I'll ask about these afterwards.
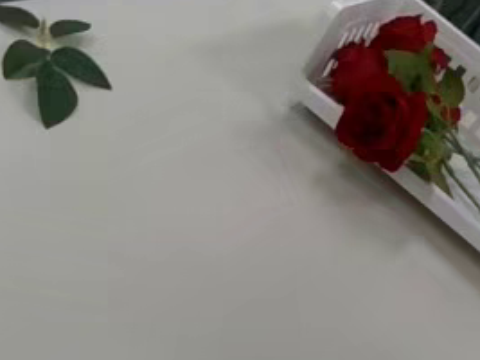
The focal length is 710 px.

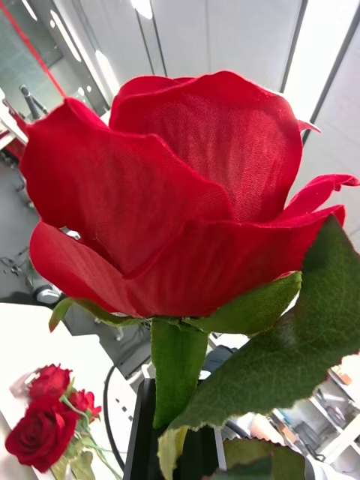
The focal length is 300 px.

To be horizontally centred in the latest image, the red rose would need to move right.
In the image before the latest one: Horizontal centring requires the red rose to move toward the left.
